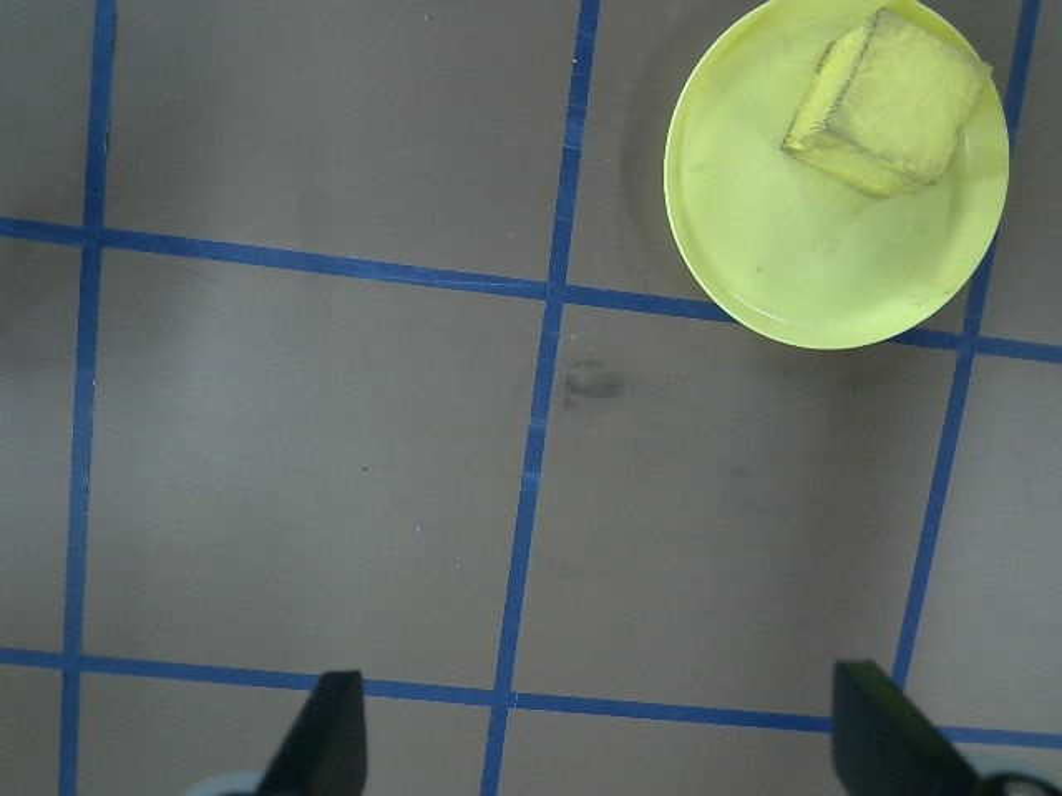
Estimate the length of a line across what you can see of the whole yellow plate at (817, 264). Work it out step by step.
True span ≈ 18.2 cm
Edges: (695, 69), (964, 280)
Apparent span = √((964 - 695)² + (280 - 69)²) = 342 px
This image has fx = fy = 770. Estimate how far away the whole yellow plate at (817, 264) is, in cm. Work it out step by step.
Depth = focal length × true span / apparent span = 770 × 18.2 / 342 = 41.0 cm
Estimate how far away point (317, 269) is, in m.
0.404
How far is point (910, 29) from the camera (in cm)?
34.6
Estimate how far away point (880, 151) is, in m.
0.353
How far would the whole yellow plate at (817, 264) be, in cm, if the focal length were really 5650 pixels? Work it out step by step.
Depth = focal length × true span / apparent span = 5650 × 18.2 / 342 = 300.7 cm
